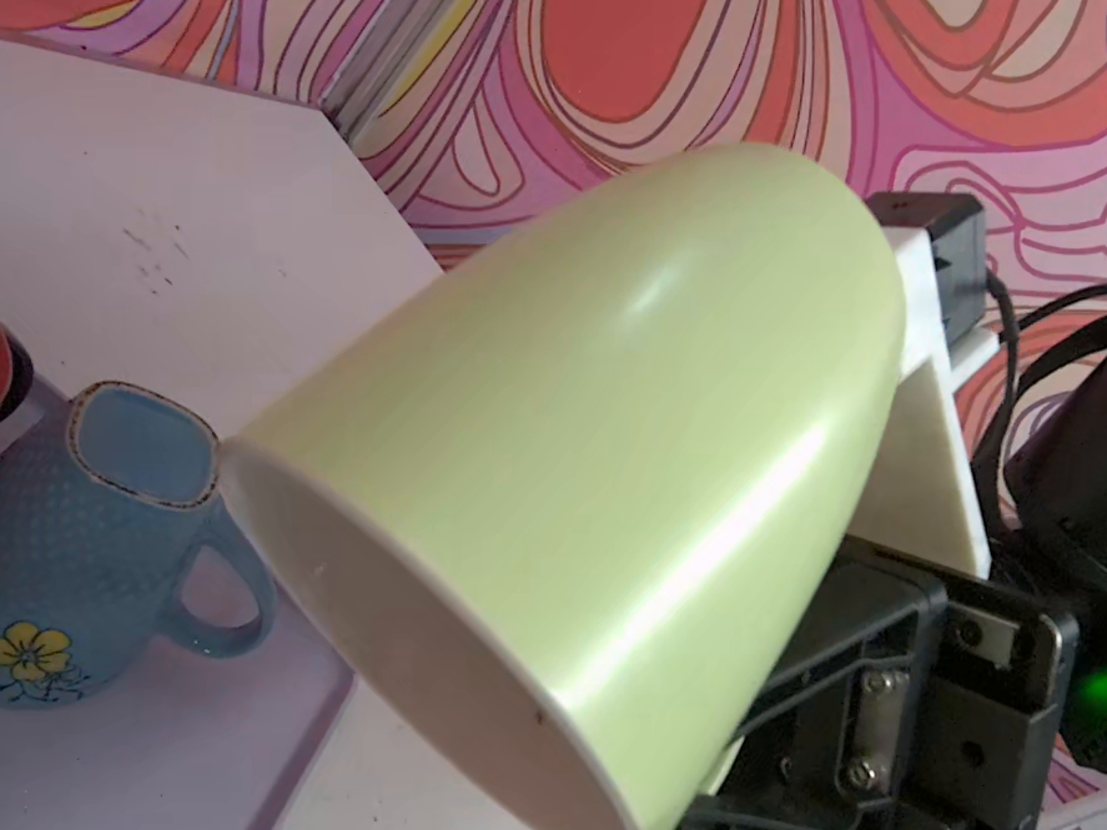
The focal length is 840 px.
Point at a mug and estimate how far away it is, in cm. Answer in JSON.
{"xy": [48, 569], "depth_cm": 28.2}
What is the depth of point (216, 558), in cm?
41.5
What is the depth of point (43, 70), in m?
0.534
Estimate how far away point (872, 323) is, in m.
0.146
